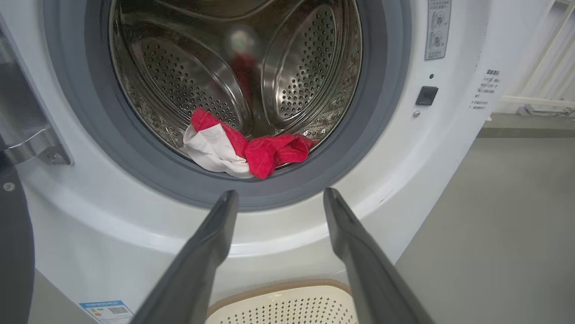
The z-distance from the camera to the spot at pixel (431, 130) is twenty-seven centimetres.
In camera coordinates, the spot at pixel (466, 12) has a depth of twenty centimetres.
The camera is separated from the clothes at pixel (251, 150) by thirty-two centimetres.
